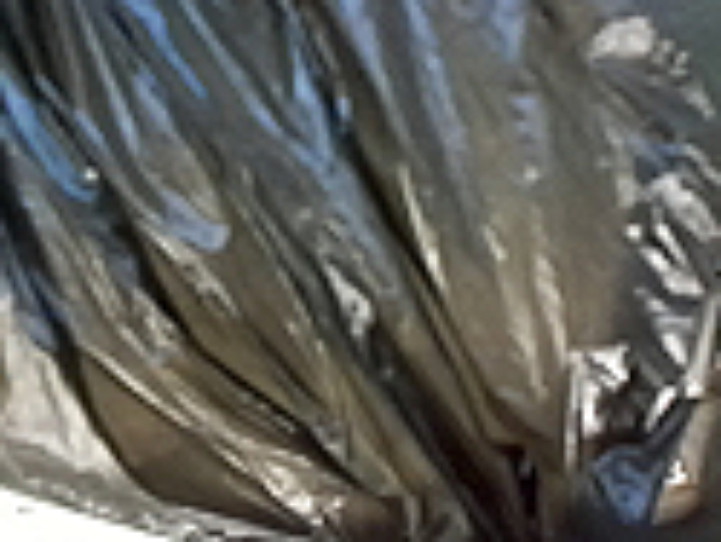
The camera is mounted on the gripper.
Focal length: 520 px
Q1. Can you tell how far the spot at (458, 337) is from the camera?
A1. Its depth is about 13.1 centimeters.

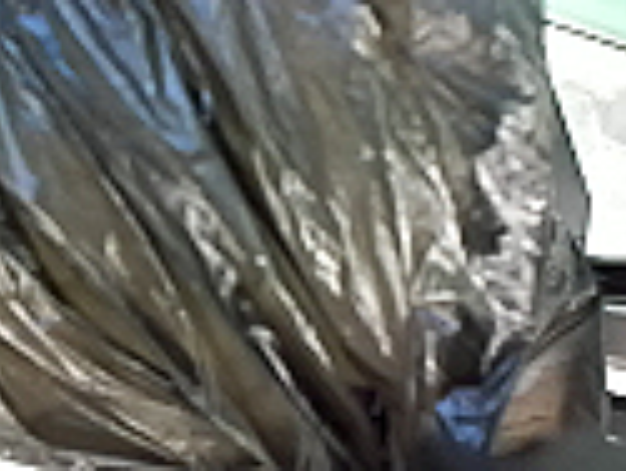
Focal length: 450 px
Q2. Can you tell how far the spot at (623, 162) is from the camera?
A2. Its depth is about 131.6 centimeters.

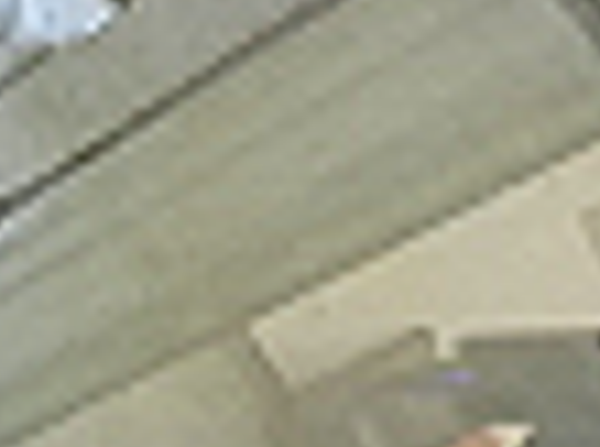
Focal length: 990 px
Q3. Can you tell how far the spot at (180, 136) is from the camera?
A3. Its depth is about 44.8 centimeters.

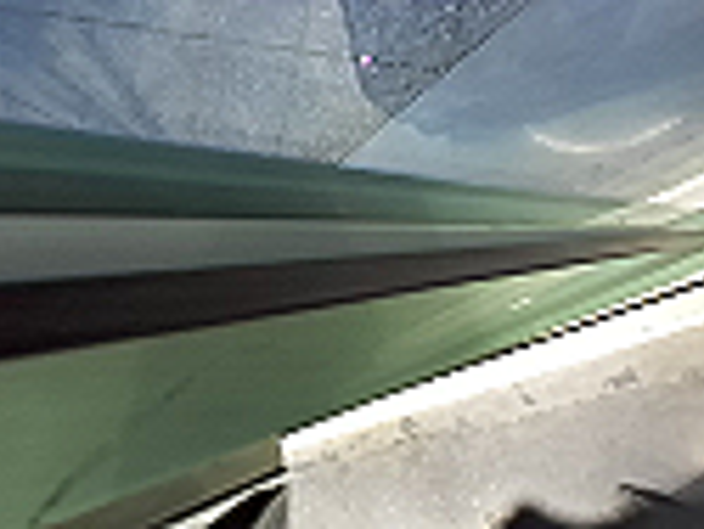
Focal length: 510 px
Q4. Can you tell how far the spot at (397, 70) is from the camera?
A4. Its depth is about 97.6 centimeters.

